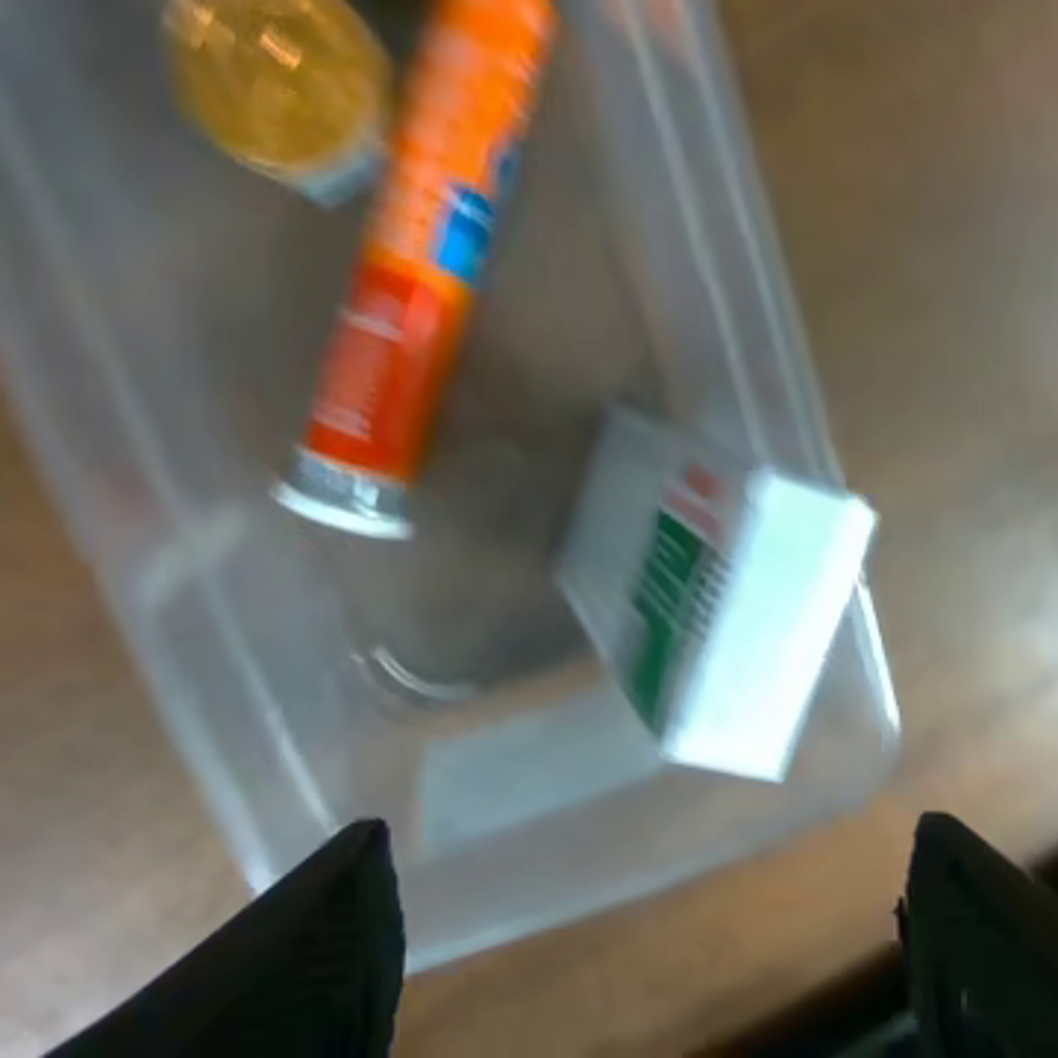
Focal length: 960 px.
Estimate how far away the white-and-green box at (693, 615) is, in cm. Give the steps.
Physical size ≈ 5.1 cm
Edge pixels: (651, 733), (748, 462)
Size in pixels = √((748 - 651)² + (733 - 462)²) = 288 px
Distance = focal length · physical size / size in pixels = 960 · 5.1 / 288 = 17.0 cm
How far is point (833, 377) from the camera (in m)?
0.283
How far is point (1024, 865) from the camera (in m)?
0.327
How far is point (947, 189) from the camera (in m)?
0.277
